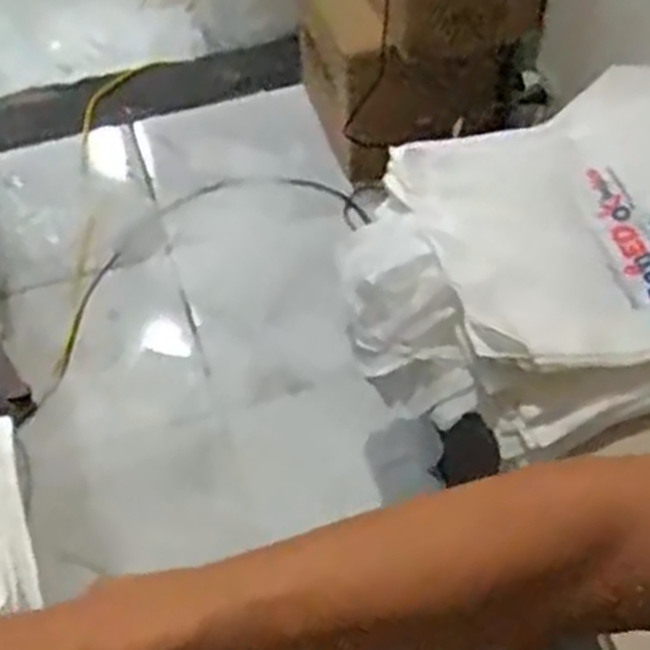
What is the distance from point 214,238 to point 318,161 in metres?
0.387

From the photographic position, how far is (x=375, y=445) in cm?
164.0

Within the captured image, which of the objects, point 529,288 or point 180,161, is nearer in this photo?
point 529,288

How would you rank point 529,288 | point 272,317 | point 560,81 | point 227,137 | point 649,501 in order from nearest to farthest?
point 649,501 → point 529,288 → point 272,317 → point 560,81 → point 227,137

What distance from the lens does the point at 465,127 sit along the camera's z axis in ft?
6.406

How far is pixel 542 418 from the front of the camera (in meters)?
1.104

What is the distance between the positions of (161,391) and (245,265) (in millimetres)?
312

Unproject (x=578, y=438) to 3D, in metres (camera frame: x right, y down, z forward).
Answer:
(0.302, 0.135, 1.128)

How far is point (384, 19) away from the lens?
181.5cm

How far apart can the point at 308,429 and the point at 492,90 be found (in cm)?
72.2

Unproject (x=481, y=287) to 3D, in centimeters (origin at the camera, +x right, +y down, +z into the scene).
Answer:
(17.7, -4.1, 109.4)

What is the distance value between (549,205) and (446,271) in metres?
0.189

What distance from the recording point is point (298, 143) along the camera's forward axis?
214.9 centimetres

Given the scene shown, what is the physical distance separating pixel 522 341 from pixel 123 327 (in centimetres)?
96.6

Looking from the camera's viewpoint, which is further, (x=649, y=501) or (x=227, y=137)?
(x=227, y=137)

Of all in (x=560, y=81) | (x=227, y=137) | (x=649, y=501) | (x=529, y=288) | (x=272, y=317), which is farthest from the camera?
(x=227, y=137)

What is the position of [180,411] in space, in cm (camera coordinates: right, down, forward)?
(-25.2, 15.6, 174.2)

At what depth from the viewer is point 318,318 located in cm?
162.1

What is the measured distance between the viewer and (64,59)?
2.244 metres

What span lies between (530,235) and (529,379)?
19.6cm

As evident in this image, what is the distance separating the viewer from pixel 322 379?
1696 mm

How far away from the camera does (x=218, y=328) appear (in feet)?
5.926

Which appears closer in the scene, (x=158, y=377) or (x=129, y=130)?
(x=158, y=377)
